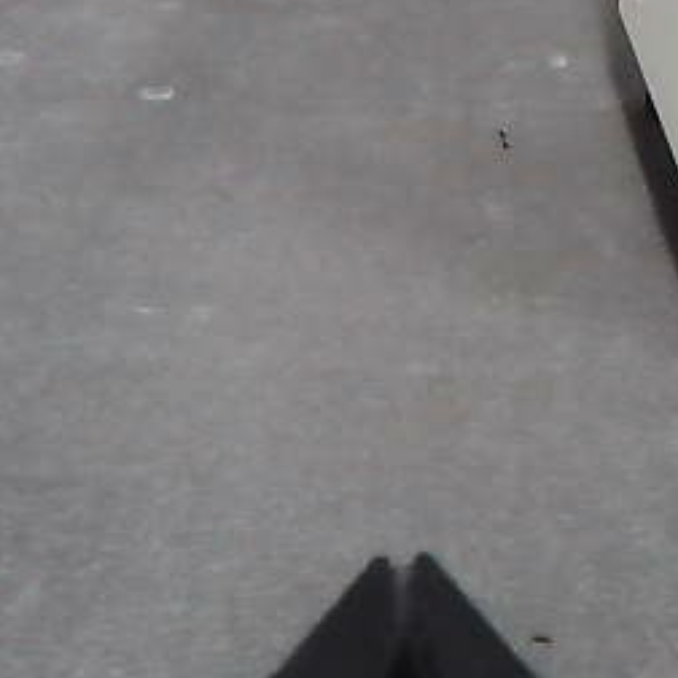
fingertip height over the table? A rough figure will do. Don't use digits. five inches
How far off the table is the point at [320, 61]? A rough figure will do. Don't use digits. zero inches
